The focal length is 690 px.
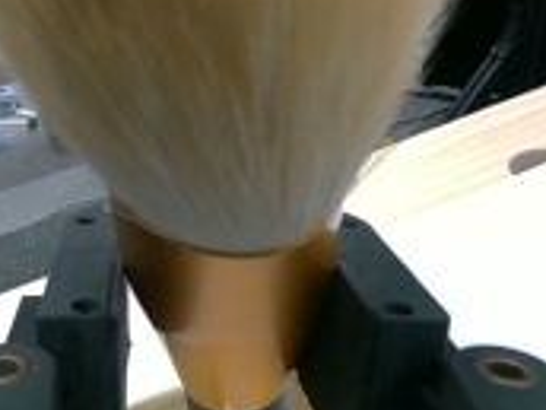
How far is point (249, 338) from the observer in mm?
86

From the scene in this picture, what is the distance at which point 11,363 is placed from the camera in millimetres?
68

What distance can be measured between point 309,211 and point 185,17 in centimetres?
2.8

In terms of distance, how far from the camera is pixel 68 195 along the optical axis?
160.5cm

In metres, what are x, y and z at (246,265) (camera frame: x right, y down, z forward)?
(-0.003, 0.007, 0.078)

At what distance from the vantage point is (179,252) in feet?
0.255

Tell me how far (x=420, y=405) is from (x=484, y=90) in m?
1.570

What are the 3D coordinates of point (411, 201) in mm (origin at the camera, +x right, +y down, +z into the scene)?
(83, -2, 452)

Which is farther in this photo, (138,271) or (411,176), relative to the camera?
(411,176)

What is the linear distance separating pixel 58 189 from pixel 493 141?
1306 mm

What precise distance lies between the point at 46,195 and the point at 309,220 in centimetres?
162.8

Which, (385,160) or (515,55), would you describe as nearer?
(385,160)

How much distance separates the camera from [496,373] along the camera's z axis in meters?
0.074

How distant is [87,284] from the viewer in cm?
8.0

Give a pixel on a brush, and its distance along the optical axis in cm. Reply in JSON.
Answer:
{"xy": [220, 90], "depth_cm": 6.1}

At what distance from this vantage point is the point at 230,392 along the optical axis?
91 mm

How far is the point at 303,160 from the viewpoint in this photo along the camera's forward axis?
70 millimetres

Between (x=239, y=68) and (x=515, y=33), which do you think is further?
(x=515, y=33)
